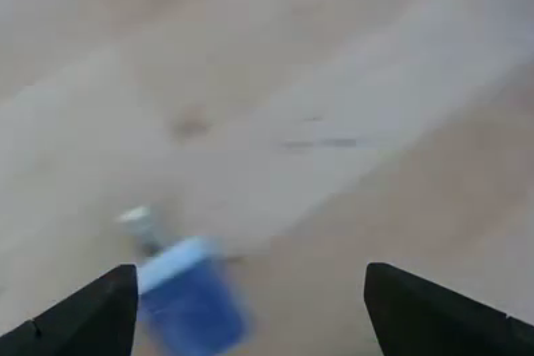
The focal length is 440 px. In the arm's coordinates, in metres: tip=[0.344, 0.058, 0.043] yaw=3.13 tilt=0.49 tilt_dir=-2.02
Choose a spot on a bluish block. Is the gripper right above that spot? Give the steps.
Bluish block: pixel (189, 308)
Going straight down, the gripper lands at: (207, 267)
Gap right in the picture ~ -0.009 m
Gap up in the picture ~ -0.013 m
Picture right, in the arm's axes = (cos(yaw), sin(yaw)) = (cos(3.13), sin(3.13)) = (-1.000, 0.012)
Picture up, in the arm's axes = (-sin(yaw), cos(yaw)) = (-0.012, -1.000)
Move = gap right * picture right + gap up * picture up = -0.009 * (-1.000, 0.012) + (-0.013) * (-0.012, -1.000) = (0.009, 0.013) m
New position = tip + move = (0.344, 0.058) + (0.009, 0.013) = (0.353, 0.071) m
Length of the move = sqrt(0.009**2 + 0.013**2) = 0.016 m
Lined up (within 0.02 m)? 0.016 < 0.02, so yes
